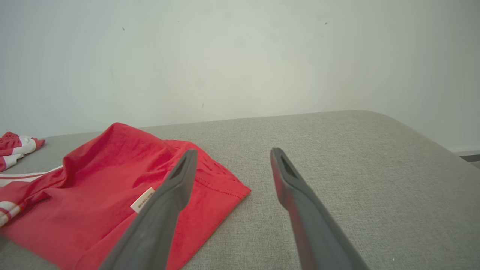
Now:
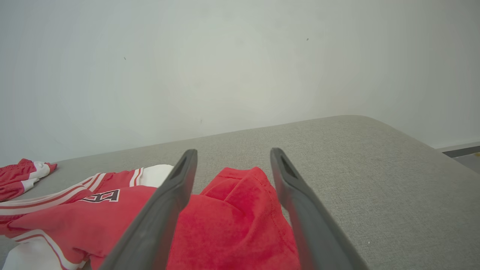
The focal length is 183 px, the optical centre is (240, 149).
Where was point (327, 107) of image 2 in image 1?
[339, 101]
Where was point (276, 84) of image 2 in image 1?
[287, 71]
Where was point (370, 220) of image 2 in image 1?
[394, 233]
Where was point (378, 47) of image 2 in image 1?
[401, 40]
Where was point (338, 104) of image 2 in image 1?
[350, 98]
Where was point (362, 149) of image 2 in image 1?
[381, 149]
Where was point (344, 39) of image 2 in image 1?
[366, 27]
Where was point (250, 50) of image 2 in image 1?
[262, 30]
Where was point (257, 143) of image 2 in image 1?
[264, 133]
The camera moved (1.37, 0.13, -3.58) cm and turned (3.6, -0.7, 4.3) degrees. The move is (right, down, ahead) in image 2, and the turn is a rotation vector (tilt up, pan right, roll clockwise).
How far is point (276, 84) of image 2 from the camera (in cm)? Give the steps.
Match in image 1: (287, 71)
Lens distortion: small
Without the rotation = (287, 71) rotated by (-3.6, 0.7, -4.3) degrees = (283, 81)
Shift in x = 283 - 276 = 7 px, too small to triangulate
Depth ≈ 60.0 cm
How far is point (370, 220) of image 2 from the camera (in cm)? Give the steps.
Match in image 1: (394, 233)
Lens distortion: too large to triangulate
Depth ≈ 20.7 cm
